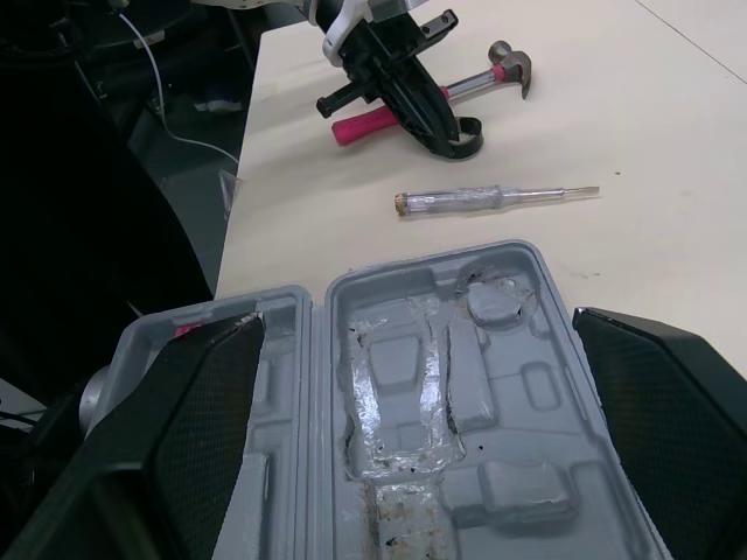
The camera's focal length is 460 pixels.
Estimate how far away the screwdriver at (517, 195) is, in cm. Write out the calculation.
True size ~ 13.0 cm
Edge pixels: (396, 205), (598, 189)
Size in pixels = sqrt((598 - 396)**2 + (205 - 189)**2) = 203 px
Distance = focal length * true size / size in pixels = 460 * 13.0 / 203 = 29.5 cm
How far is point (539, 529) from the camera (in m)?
0.170
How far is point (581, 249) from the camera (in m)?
0.261
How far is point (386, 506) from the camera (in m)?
0.190
